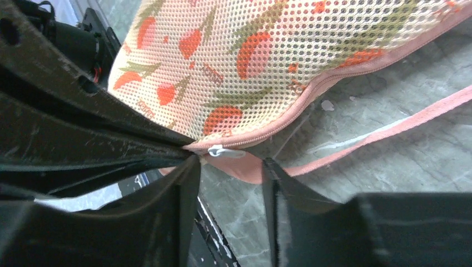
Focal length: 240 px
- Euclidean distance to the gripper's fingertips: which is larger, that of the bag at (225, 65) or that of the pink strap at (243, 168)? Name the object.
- the bag
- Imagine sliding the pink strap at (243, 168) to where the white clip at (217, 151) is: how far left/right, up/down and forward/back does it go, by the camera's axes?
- left: 16 mm; up: 14 mm; back: 26 mm
